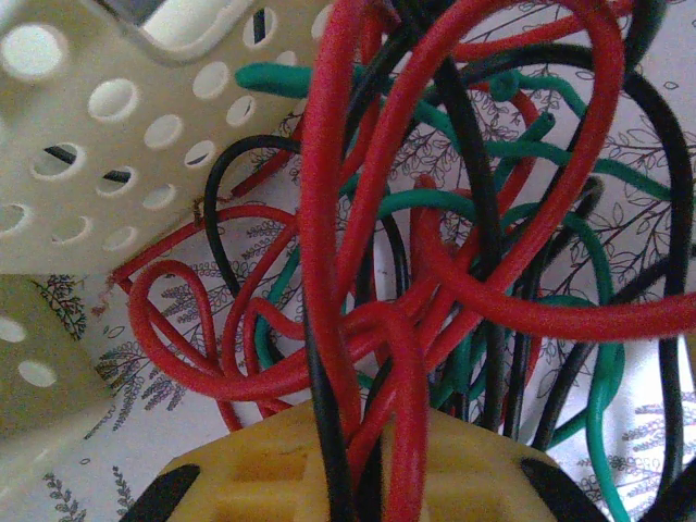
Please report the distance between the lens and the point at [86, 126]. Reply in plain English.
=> The distance from the camera to the point at [86, 126] is 2.8 inches.
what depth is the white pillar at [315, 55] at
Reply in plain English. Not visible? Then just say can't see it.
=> can't see it
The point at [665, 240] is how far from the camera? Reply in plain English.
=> Seen from the camera, the point at [665, 240] lies at a depth of 4.1 inches.
